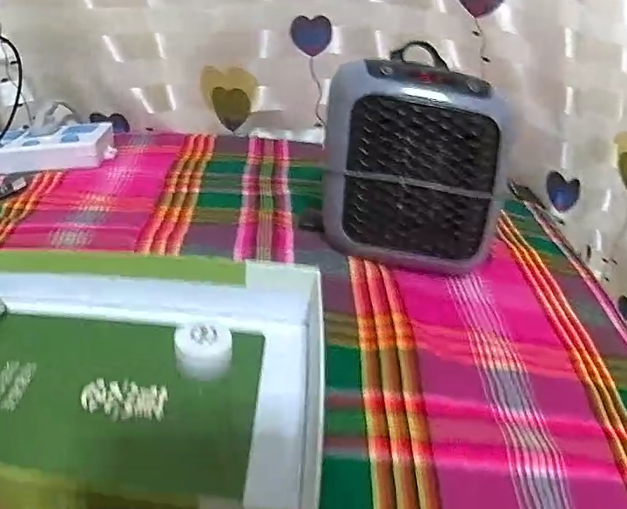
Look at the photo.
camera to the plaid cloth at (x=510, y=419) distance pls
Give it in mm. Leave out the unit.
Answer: 249
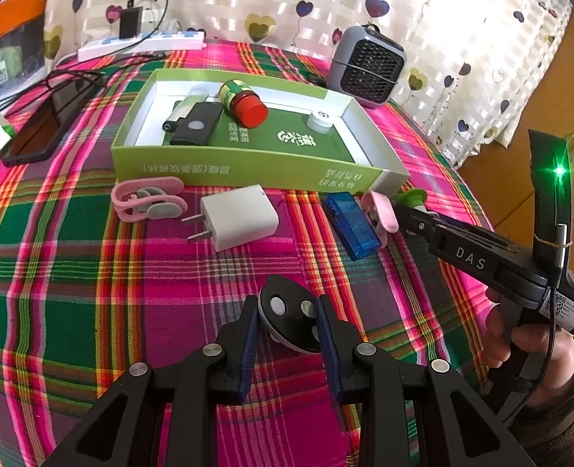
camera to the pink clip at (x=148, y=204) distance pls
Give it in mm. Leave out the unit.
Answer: 129
